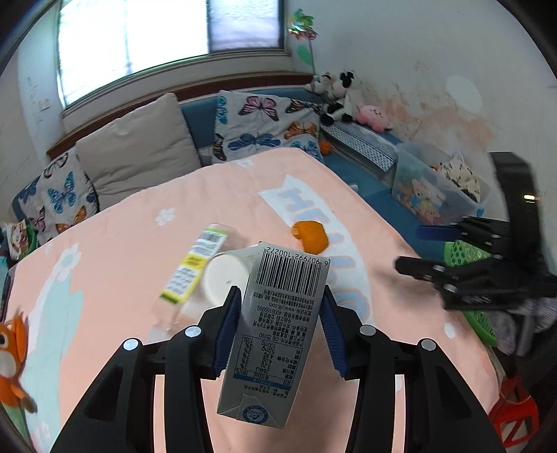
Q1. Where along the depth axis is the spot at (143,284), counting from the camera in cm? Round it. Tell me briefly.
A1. Approximately 26 cm.

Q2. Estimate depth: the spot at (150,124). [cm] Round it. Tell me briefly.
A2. 77 cm, roughly.

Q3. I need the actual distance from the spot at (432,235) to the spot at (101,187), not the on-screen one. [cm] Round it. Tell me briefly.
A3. Just about 127 cm.

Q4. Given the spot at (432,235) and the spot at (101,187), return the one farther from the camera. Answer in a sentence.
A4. It's the spot at (101,187).

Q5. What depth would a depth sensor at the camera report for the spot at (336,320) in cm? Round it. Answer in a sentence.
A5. It's about 9 cm away.

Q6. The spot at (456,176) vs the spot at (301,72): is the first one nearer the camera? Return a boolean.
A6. True

